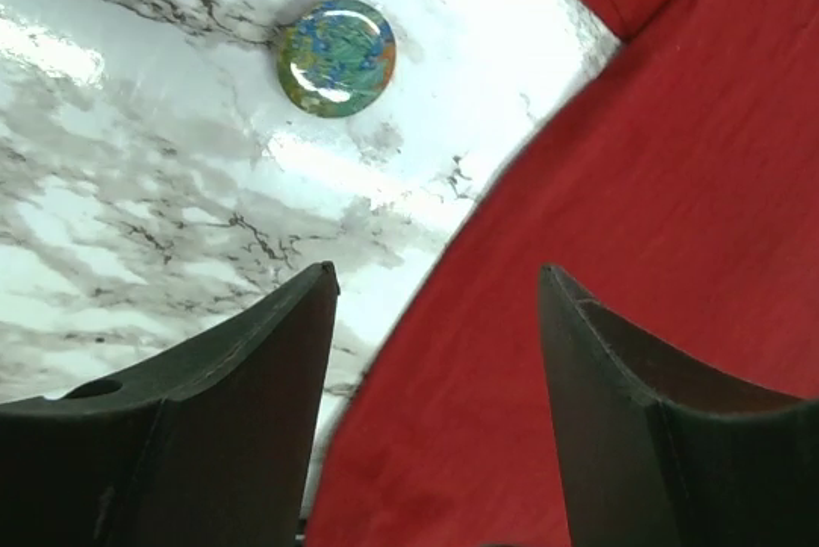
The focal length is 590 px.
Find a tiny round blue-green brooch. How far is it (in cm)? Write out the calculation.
Location: (336, 56)
Edges: (277, 58), (395, 58)
Span in the image = 395 - 277 = 118 px
Real span: about 4.2 cm
Distance = focal length * real span / span in the image = 590 * 4.2 / 118 = 21.0 cm
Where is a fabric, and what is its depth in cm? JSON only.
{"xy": [736, 185], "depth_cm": 34.0}
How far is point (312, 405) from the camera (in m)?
0.122
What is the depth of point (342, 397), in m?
0.294
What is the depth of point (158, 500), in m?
0.062
